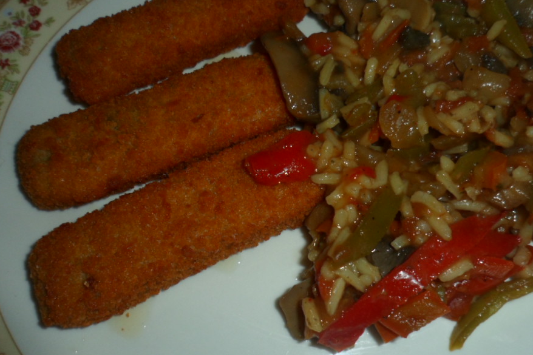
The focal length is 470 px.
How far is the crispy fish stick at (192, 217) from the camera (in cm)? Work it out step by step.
Edge pixels: (40, 321), (320, 185)
Actual span: about 9.6 cm
Span in the image = sqrt((320 - 40)^2 + (321 - 185)^2) = 311 px
Depth = focal length * actual span / span in the image = 470 * 9.6 / 311 = 14.5 cm
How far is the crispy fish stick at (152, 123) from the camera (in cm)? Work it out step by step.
Edge pixels: (20, 179), (280, 88)
Actual span: about 9.3 cm
Span in the image = sqrt((280 - 20)^2 + (179 - 88)^2) = 275 px
Depth = focal length * actual span / span in the image = 470 * 9.3 / 275 = 15.9 cm
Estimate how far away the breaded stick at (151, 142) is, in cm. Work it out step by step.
Edge pixels: (19, 178), (280, 88)
Actual span: about 9.4 cm
Span in the image = sqrt((280 - 19)^2 + (178 - 88)^2) = 276 px
Depth = focal length * actual span / span in the image = 470 * 9.4 / 276 = 16.0 cm
